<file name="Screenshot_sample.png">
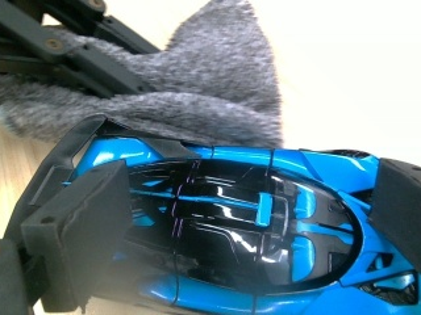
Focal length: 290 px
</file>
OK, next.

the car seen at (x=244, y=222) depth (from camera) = 9.0cm.
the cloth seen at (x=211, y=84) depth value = 13.1cm.
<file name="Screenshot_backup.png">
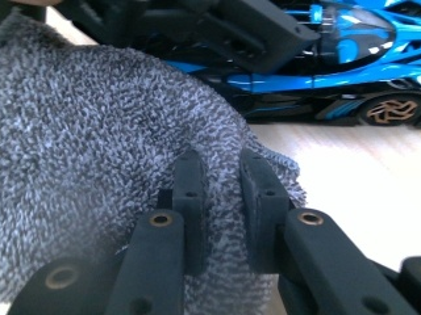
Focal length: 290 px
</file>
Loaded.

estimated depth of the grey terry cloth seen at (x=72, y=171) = 7.6cm.
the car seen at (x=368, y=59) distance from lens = 11.6cm.
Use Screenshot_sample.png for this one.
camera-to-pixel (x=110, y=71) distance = 12.2cm.
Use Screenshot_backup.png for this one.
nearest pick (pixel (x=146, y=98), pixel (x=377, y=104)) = Pixel (x=146, y=98).
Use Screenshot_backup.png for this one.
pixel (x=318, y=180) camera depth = 12.2cm.
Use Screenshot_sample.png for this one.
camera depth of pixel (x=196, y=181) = 10.0cm.
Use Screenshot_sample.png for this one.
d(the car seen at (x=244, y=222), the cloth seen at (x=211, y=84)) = 6.8cm.
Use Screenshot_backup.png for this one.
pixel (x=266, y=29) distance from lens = 9.5cm.
